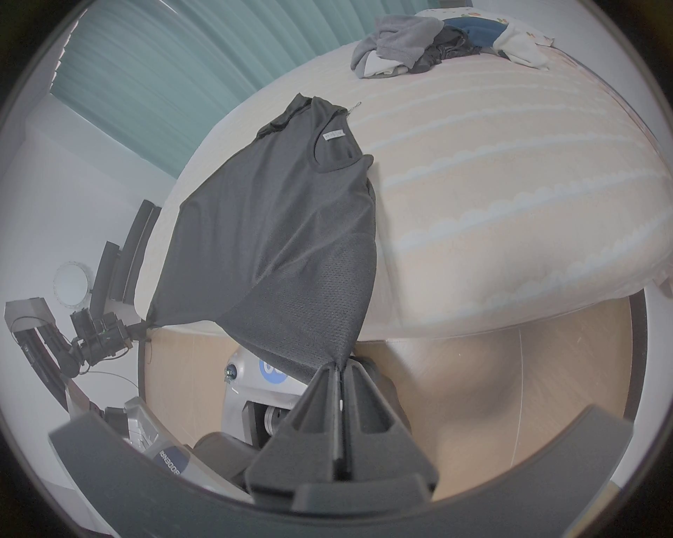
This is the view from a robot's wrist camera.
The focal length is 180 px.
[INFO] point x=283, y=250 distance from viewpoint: 19.9 centimeters
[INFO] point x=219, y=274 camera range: 27.0 centimeters
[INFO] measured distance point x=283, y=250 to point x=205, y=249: 23.2 centimeters
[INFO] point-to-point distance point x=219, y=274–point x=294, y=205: 17.6 centimeters
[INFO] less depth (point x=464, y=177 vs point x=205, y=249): Point x=464, y=177
